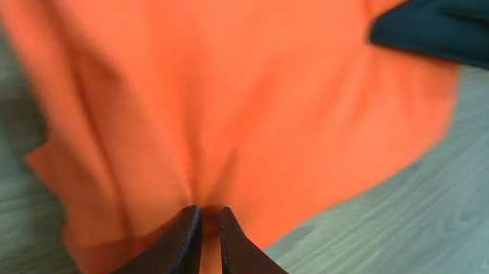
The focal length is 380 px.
How much farther forward along the tool axis is the orange t-shirt seen at (206, 73) than the fingertips?
Still 2.1 inches.
